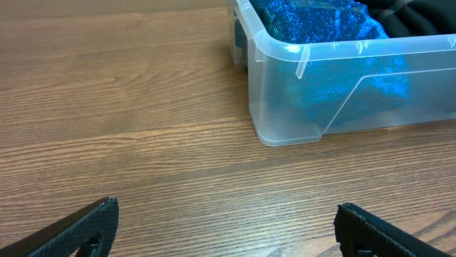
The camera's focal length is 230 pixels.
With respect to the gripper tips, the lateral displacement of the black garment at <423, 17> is 0.23 metres right.
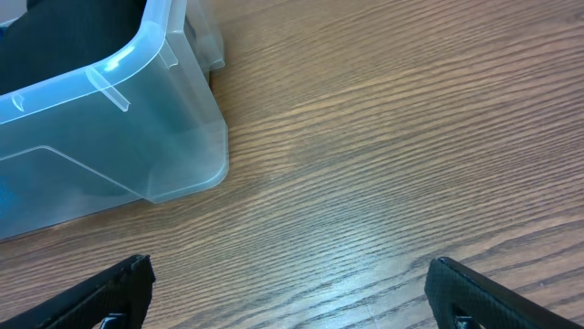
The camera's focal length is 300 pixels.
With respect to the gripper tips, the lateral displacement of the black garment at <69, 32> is 0.18 metres left.
